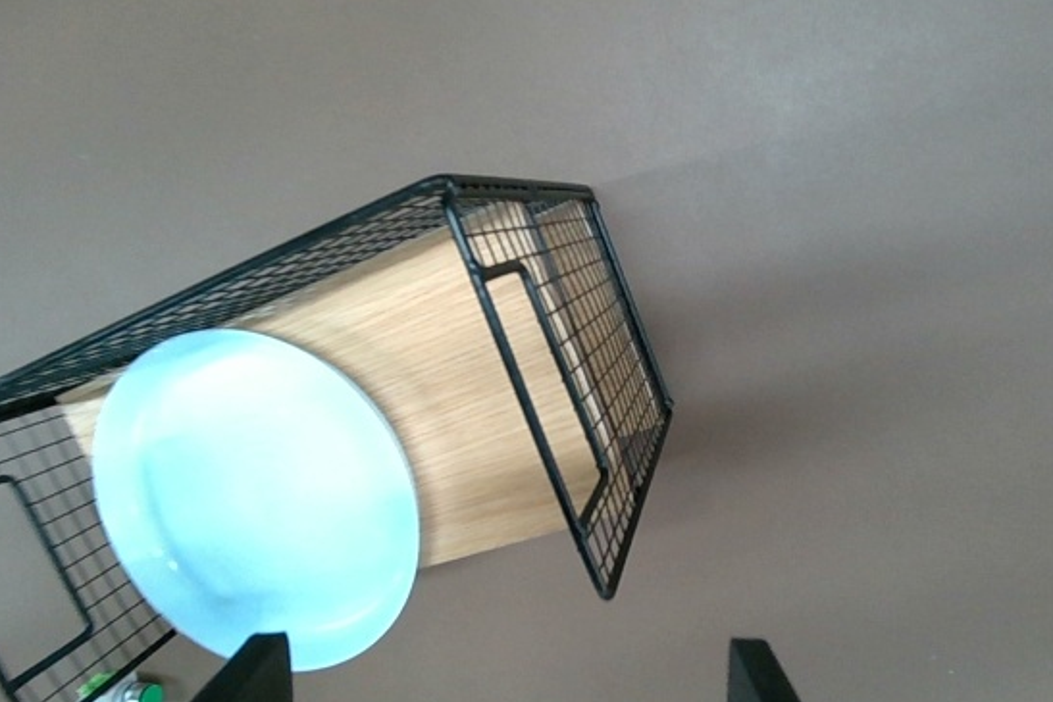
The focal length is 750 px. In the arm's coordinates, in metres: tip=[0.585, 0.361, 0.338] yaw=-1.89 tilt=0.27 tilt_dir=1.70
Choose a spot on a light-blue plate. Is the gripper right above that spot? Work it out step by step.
Light-blue plate: at (255, 499)
Where the gripper would land: (671, 358)
Error right in the image ≈ -0.203 m
Error up in the image ≈ -0.050 m
Image right, in the arm's axes = (cos(yaw), sin(yaw)) = (cos(-1.89), sin(-1.89)) = (-0.314, -0.949)
Image up, in the arm's axes = (-sin(yaw), cos(yaw)) = (0.949, -0.314)
Move = error right · image right + error up · image up = -0.203 · (-0.314, -0.949) + (-0.050) · (0.949, -0.314) = (0.016, 0.208) m
Target = tip + move = (0.585, 0.361) + (0.016, 0.208) = (0.601, 0.569) m
Distance to move = √(0.016² + 0.208²) = 0.209 m
Lined up (within 0.02 m)? 0.209 ≥ 0.02, so no
